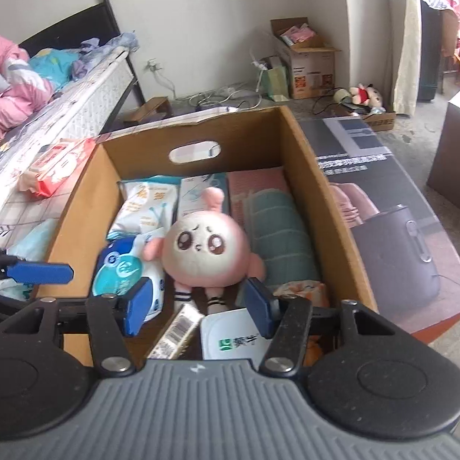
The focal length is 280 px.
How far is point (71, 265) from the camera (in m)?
0.292
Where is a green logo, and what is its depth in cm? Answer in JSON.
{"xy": [225, 344], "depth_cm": 21.4}
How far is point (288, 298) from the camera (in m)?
0.092
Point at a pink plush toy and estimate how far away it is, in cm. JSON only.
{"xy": [204, 250], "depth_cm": 27.7}
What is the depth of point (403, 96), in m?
1.116
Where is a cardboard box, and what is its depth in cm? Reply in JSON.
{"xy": [264, 138], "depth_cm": 39.4}
